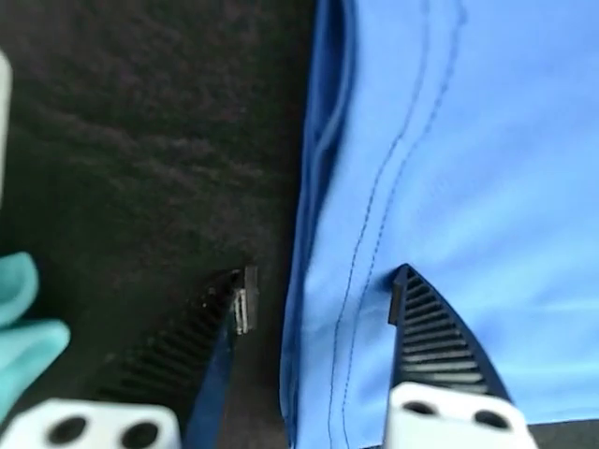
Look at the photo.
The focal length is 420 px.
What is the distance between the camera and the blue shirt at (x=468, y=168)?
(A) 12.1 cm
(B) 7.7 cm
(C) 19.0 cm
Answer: A
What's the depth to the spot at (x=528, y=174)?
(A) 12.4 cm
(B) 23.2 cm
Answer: A
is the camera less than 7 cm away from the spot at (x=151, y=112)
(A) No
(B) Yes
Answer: A
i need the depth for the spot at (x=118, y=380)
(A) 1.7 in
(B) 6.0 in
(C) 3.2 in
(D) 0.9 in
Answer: C
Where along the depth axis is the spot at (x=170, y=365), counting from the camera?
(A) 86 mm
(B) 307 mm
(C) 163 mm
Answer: A
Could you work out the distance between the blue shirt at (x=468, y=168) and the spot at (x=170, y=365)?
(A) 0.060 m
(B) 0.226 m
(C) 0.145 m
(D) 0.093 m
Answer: D
